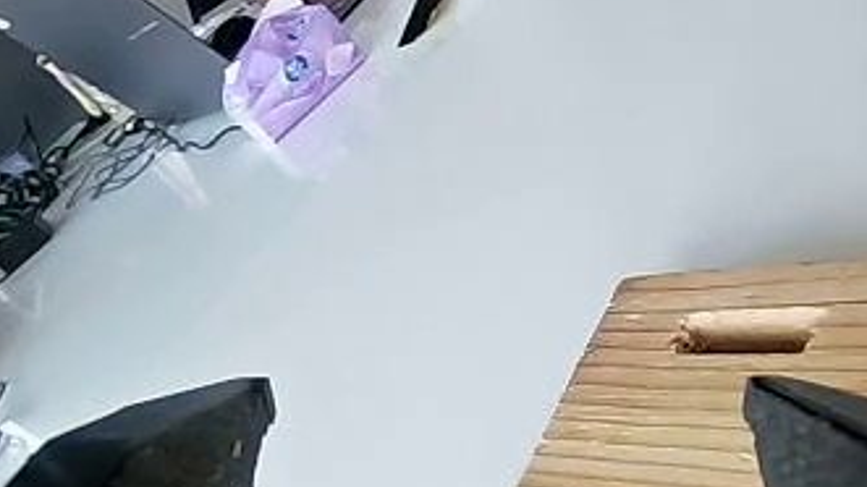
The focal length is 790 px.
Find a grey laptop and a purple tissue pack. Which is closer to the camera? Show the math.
Grey laptop: at (72, 11), depth ≈ 81.4 cm
Purple tissue pack: at (297, 56), depth ≈ 68.0 cm
Depths: 68.0 < 81.4
Closer: purple tissue pack
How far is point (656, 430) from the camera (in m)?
0.203
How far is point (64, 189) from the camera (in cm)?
118.2
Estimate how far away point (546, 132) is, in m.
0.410
